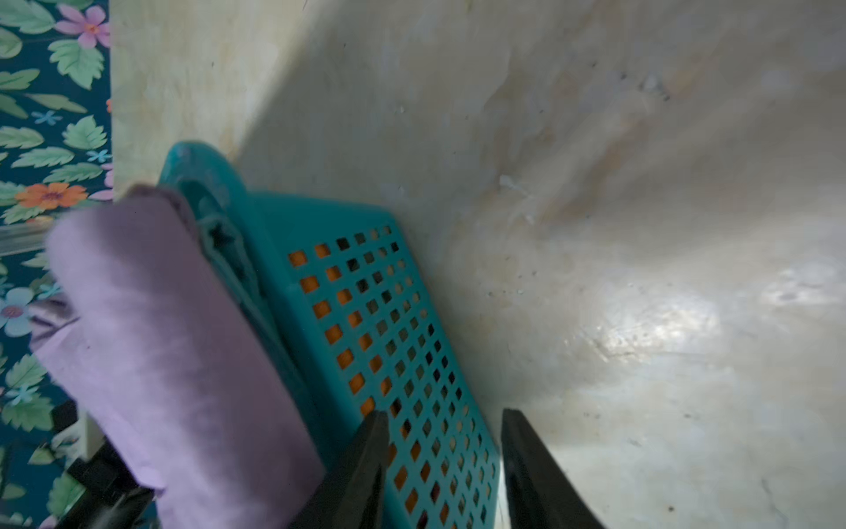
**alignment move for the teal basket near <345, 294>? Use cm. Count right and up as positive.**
[-4.2, 1.5]

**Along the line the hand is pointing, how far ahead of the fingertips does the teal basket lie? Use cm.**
5.1

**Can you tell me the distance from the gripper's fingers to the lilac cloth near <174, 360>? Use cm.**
7.6

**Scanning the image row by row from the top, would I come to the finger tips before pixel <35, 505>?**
yes

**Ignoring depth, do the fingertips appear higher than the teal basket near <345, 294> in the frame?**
no

